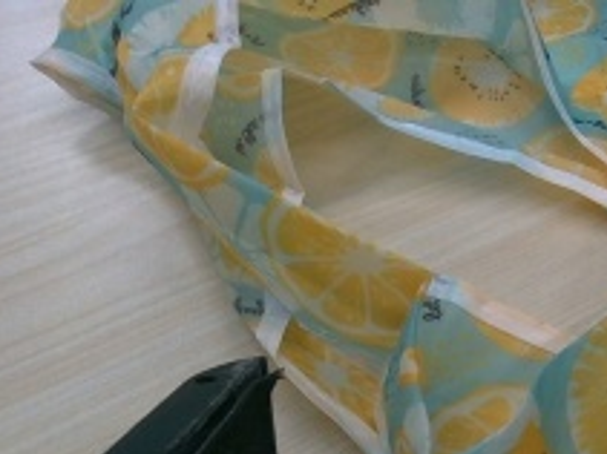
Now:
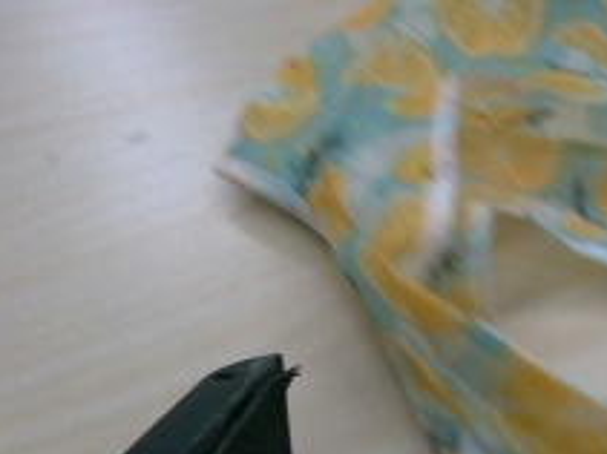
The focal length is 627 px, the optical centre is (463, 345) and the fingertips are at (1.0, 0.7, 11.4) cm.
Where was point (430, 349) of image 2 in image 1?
[210, 211]
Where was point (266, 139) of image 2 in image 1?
[84, 24]
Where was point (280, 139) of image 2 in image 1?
[96, 20]
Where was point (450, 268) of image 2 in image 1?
[251, 138]
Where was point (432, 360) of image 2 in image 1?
[218, 225]
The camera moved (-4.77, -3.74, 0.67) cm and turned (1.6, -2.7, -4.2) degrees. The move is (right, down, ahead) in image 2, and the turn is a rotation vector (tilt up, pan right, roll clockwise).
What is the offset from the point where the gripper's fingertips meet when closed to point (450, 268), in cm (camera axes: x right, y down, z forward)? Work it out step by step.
Match in image 1: (251, 138)
Lens distortion: small
Without the rotation = (251, 138) rotated by (-1.6, 2.7, 4.2) degrees = (300, 146)
Shift in x = 300 - 450 = -150 px
Pixels from centre = 300 - 463 = -163 px
Depth = (focal length * move right - pixels from centre * move ahead) / shift = (627 * (-4.77) - (-163) * 0.67) / (-150) = (-2990.79 - (-109.21)) / (-150) = -2881.58 / (-150) = 19.2 cm
Right of the camera = (x - centre x) * depth / focal length = (450 - 463) * 19.2 / 627 = -0.4 cm
Down from the camera = (y - centre y) * depth / focal length = (268 - 345) * 19.2 / 627 = -2.4 cm
Offset = (right, down, depth) - fingertips = (-0.4, -2.4, 19.2) - (1.0, 0.7, 11.4) = (-1.4, -3.1, 7.8) cm
Between the fingers? no
